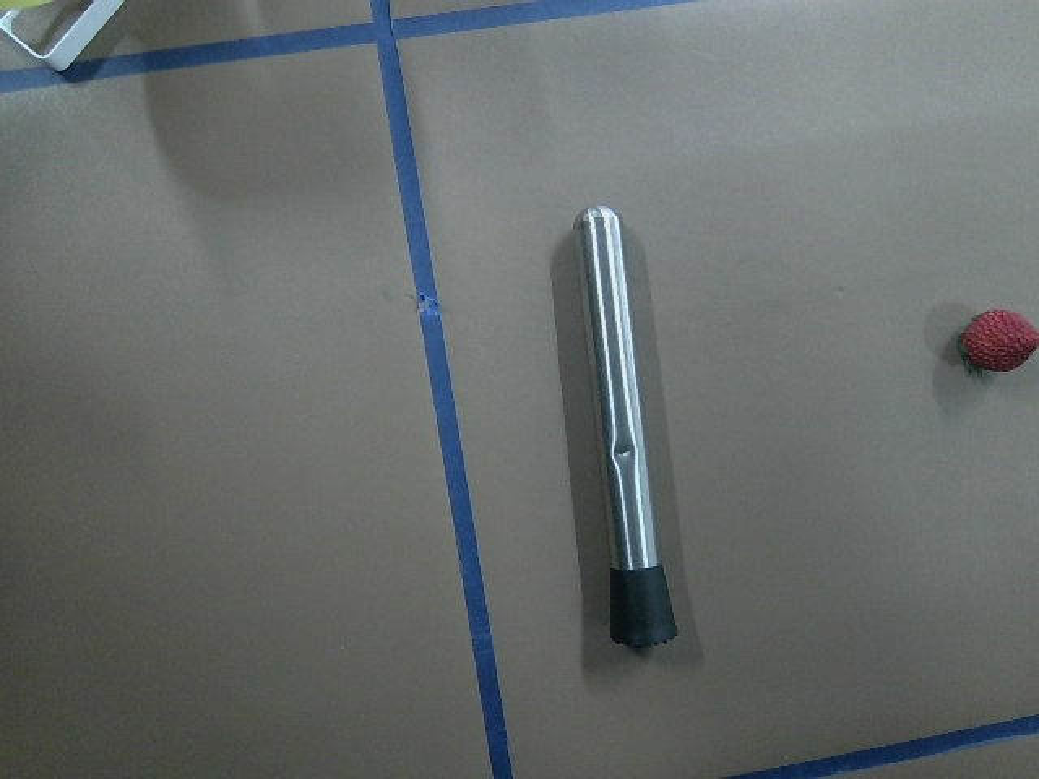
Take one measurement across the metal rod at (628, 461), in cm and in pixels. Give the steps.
Physical size ~ 20.8 cm
Edges: (605, 206), (645, 649)
Size in pixels = sqrt((645 - 605)**2 + (649 - 206)**2) = 445 px
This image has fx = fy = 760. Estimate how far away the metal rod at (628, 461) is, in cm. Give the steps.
Distance = focal length * physical size / size in pixels = 760 * 20.8 / 445 = 35.5 cm
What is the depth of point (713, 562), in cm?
37.9
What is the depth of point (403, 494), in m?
0.367
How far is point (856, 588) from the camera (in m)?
0.384
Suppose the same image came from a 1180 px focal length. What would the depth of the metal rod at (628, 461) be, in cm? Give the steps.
Distance = focal length * physical size / size in pixels = 1180 * 20.8 / 445 = 55.2 cm
